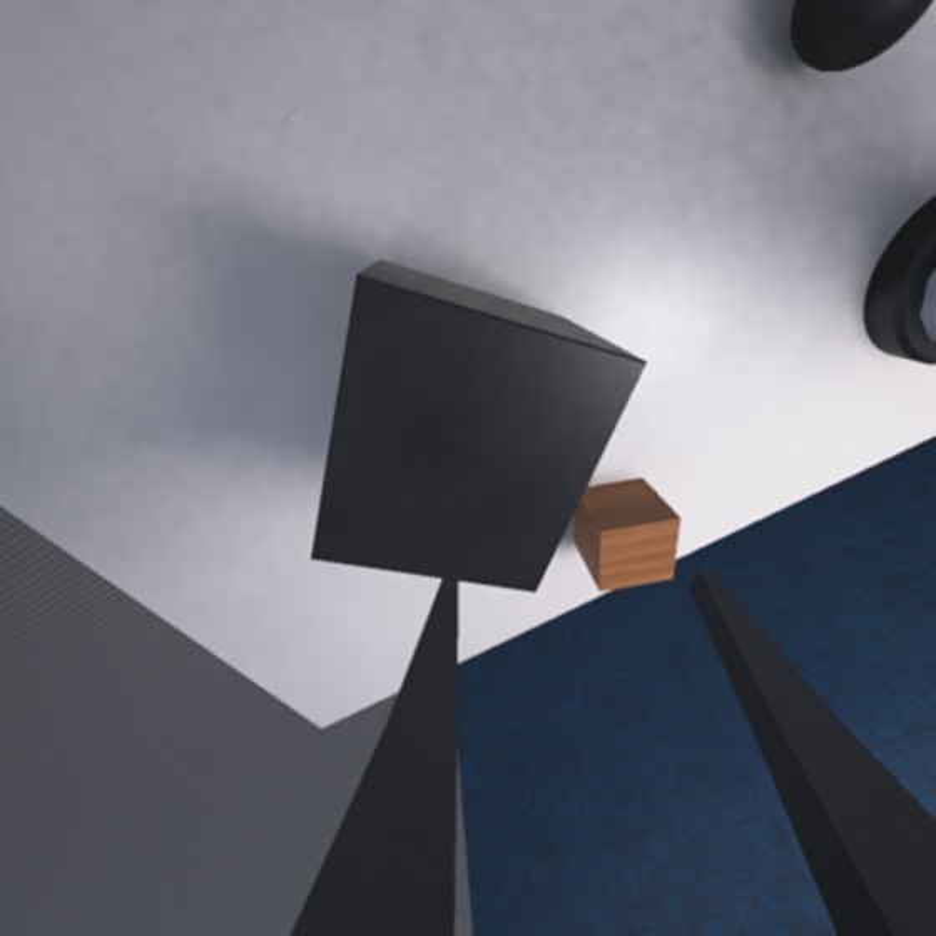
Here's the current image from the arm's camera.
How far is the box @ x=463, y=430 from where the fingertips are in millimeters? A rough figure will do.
57
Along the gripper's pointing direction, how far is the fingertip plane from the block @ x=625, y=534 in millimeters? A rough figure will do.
77
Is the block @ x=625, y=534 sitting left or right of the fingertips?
right
